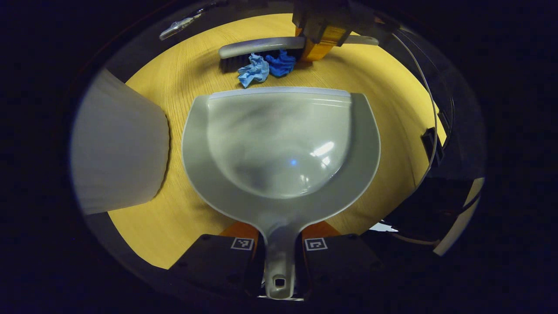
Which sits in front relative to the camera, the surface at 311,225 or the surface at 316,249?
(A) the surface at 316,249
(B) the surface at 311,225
A
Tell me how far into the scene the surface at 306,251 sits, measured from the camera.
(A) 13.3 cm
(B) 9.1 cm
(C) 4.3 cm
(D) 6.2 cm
D
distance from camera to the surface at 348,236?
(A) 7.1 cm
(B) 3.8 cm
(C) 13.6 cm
A
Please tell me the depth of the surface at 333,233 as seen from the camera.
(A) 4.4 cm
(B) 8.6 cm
B
